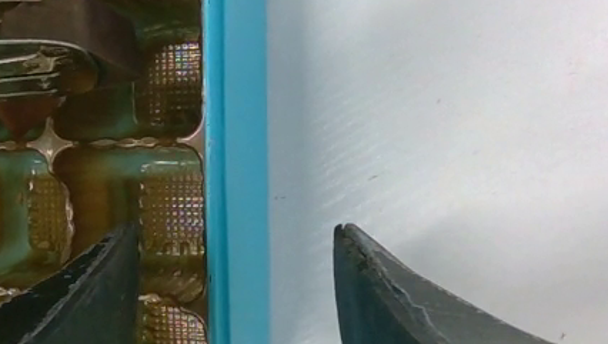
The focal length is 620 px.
What's the depth to the surface at (311, 137)?
=> 20.0 centimeters
What's the depth of the surface at (416, 57) in this frame?
=> 19.5 centimeters
Guess how far the surface at (72, 64) is from the lens.
=> 16.5 centimeters
Work out how far the surface at (571, 187) is from the camera's viewpoint.
=> 19.1 centimeters
Tell me whether the surface at (17, 333) is closer to the camera than the surface at (540, 154). Write 1 for yes and 0 for no.
=> 1
